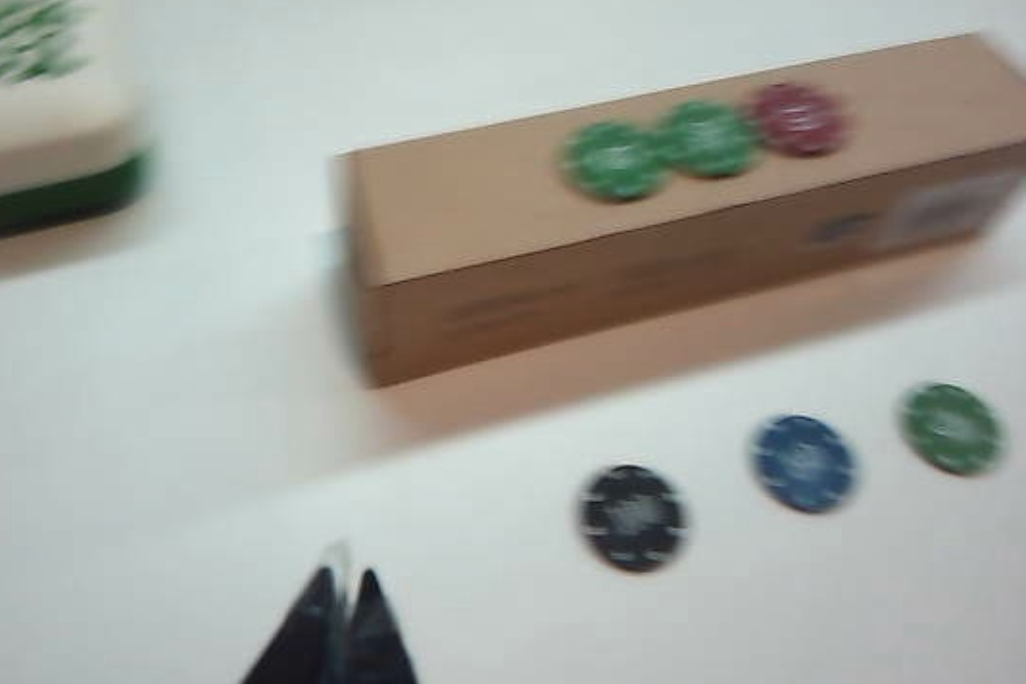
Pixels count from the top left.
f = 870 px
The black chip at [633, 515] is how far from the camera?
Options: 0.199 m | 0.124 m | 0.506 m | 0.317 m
0.317 m

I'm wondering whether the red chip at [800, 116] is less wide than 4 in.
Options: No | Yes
Yes

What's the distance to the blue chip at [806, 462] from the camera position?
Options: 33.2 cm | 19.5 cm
33.2 cm

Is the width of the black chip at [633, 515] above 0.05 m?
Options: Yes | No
No

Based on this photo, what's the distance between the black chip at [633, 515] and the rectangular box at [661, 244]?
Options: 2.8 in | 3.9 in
3.9 in

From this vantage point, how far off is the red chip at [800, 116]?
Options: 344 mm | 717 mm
344 mm

